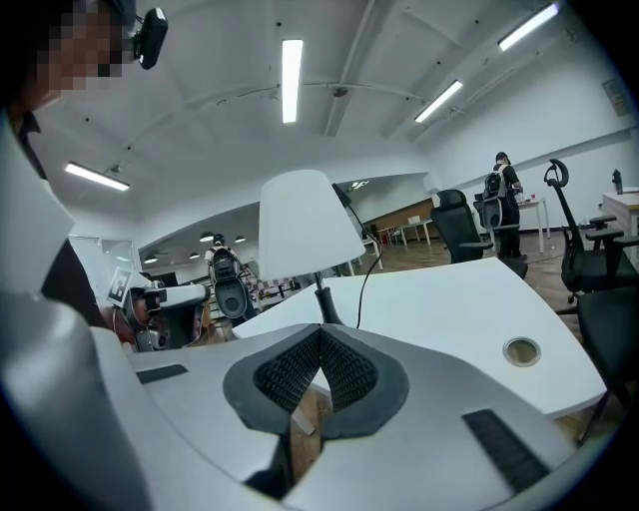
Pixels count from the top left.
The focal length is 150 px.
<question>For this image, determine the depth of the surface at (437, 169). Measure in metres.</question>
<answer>The depth is 3.298 m.</answer>
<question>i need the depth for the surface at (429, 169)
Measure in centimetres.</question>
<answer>355.7 cm, roughly.</answer>
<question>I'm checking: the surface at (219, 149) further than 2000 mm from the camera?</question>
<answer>Yes</answer>
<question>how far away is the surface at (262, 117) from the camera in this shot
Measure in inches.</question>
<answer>Its depth is about 89.0 in.</answer>
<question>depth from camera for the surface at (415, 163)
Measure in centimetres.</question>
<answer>351.2 cm.</answer>
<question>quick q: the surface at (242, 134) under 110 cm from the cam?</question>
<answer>No</answer>
